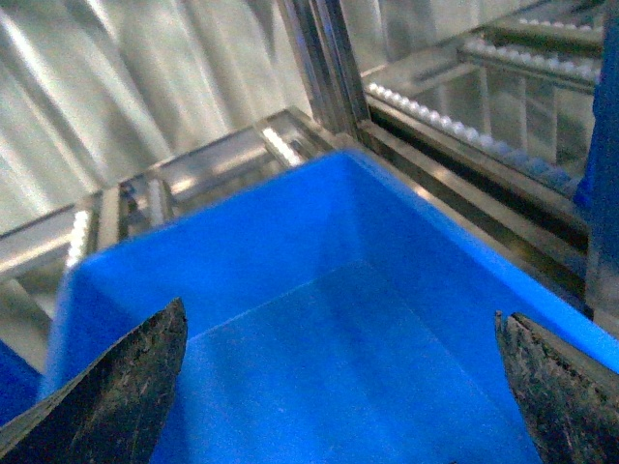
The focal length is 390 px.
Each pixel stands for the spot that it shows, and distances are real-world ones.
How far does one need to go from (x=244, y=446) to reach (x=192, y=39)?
84.1 cm

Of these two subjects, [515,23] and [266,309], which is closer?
[266,309]

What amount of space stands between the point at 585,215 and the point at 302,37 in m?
0.628

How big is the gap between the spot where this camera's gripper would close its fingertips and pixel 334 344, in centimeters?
35.7

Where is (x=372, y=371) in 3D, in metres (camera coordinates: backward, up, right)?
(-0.405, -0.142, 0.066)

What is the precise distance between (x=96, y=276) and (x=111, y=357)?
15.41 inches

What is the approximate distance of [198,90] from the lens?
0.922 metres

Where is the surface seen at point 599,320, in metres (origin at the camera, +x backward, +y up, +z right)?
(-0.358, -0.079, 0.272)

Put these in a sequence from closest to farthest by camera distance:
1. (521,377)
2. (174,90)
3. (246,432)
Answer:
(521,377)
(246,432)
(174,90)

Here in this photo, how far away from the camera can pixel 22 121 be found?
2.729 feet

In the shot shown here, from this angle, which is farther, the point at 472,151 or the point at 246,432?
the point at 472,151

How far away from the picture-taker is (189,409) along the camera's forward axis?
426 mm

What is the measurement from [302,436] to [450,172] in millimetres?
490

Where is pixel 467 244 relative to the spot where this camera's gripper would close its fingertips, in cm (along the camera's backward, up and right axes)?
(-18.7, 1.7, 11.0)

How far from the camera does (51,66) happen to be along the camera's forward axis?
31.65 inches

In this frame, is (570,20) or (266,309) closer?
(266,309)

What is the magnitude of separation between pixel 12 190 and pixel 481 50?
1251mm

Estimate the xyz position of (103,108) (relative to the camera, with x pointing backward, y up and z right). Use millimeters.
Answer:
(-874, 293, -472)

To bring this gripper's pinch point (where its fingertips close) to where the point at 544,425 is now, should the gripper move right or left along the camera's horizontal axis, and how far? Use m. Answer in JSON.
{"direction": "right", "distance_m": 0.044}

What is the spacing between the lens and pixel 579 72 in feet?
2.637

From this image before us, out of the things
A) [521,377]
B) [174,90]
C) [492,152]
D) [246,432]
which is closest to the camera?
[521,377]

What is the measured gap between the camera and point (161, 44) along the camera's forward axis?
0.853m

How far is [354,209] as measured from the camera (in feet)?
1.604

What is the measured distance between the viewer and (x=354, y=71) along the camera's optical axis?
2.807 ft

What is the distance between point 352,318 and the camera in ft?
1.519

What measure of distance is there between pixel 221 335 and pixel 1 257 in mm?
750

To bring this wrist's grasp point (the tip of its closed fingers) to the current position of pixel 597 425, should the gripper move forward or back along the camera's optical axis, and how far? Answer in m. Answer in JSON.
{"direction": "back", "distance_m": 0.029}
